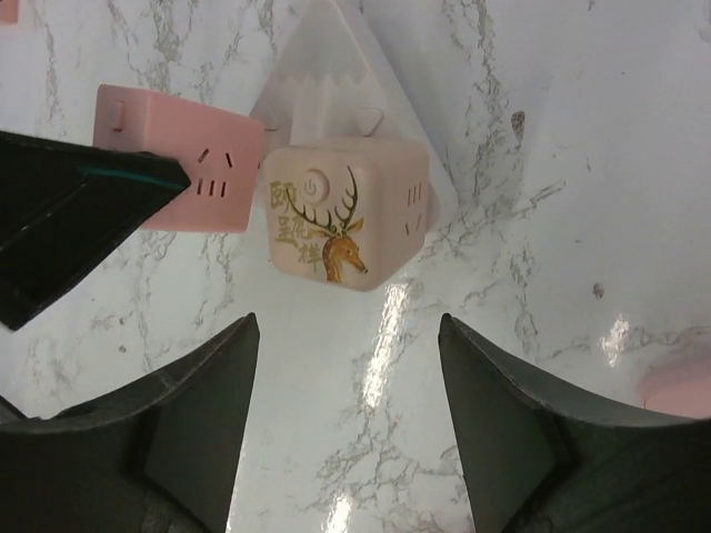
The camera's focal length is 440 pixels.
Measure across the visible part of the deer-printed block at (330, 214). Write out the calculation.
Physical span: about 7.4 cm
Edge pixels: (267, 214), (427, 214)
Span in the image = 427 - 267 = 160 px
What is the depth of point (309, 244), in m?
0.18
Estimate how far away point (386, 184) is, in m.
0.17
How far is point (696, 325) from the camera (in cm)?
19.8
